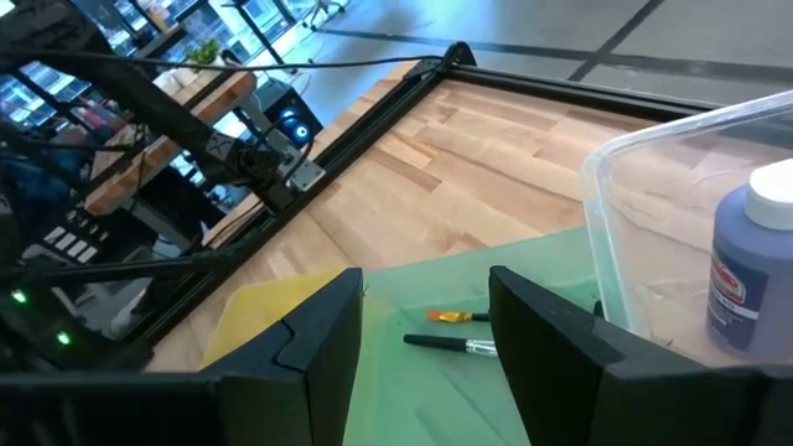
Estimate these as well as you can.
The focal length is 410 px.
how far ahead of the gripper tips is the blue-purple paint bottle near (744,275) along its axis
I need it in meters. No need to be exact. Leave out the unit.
0.09
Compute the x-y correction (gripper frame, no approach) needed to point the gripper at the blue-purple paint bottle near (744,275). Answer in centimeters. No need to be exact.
17 right and 5 down
